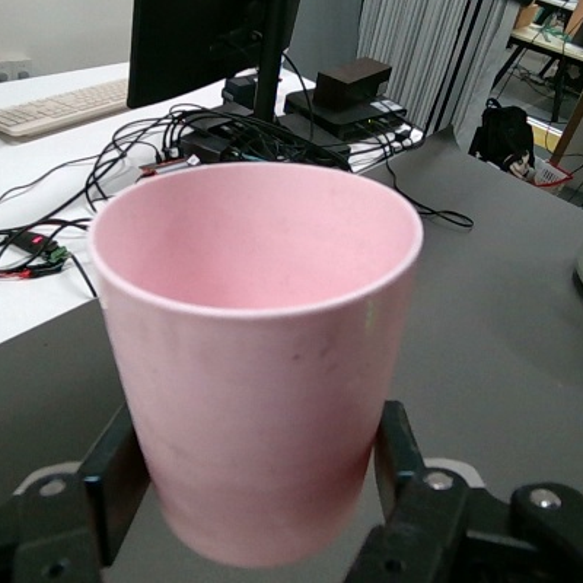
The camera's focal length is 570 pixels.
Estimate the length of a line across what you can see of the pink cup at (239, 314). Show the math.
True span: about 9.8 cm
Opposite edges: (191, 545), (271, 163)
Span in pixels = sqrt((271 - 191)^2 + (545 - 163)^2) = 390 px
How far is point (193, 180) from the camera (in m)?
0.148
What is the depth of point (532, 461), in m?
0.647
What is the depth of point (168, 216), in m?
0.147
